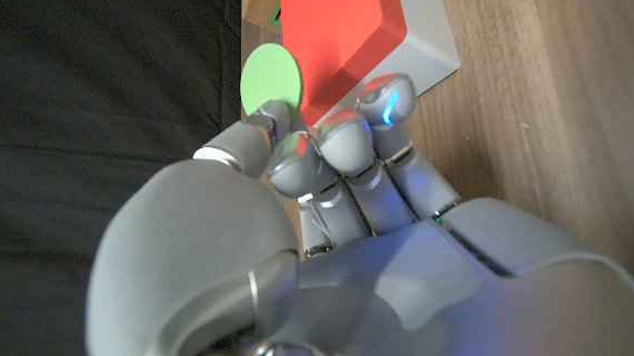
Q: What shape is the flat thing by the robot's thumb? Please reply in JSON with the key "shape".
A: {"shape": "round"}
Q: Estimate the distance between the camera and the red box at (x=346, y=40). Use millimetres. Return JSON.
A: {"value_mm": 159}
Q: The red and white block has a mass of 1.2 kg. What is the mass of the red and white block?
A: 1.2 kg
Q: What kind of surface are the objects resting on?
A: A brown wood-grain surface
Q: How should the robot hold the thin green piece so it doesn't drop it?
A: Pinch it gently but firmly between thumb and fingertip
